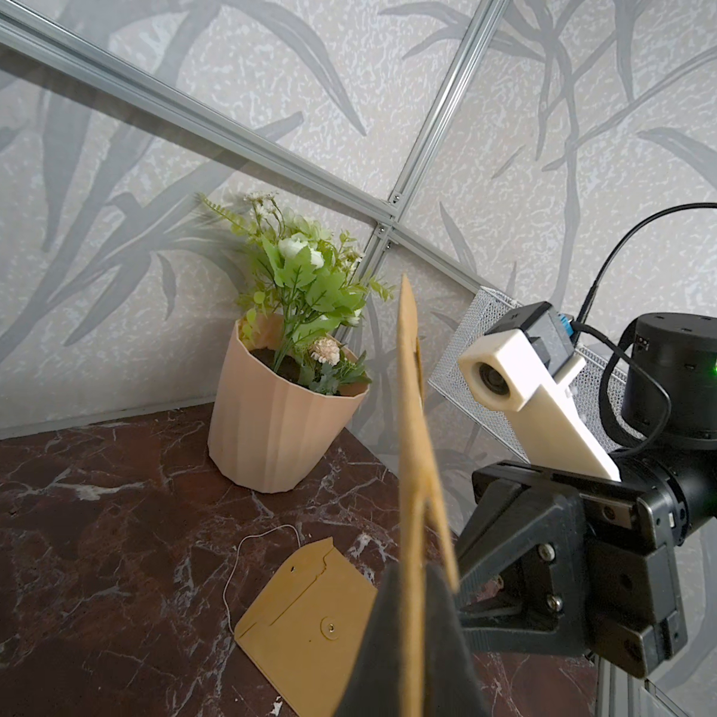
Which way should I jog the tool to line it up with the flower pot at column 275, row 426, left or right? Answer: Left
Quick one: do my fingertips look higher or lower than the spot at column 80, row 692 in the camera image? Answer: Higher
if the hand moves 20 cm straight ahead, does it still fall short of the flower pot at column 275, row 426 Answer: Yes
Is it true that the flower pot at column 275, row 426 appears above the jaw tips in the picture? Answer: Yes
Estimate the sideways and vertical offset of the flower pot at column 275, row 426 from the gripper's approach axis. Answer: 17.5 cm to the left, then 21.5 cm down
